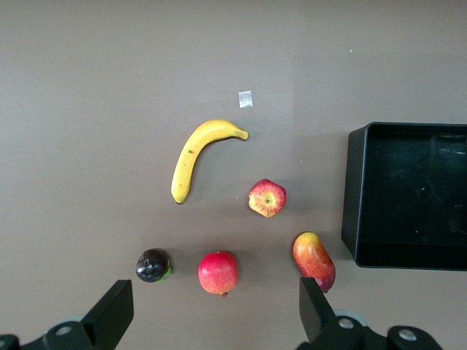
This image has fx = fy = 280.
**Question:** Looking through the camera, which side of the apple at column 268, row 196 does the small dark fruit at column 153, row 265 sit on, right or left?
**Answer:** left

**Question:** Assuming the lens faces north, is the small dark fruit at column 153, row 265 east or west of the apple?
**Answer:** west

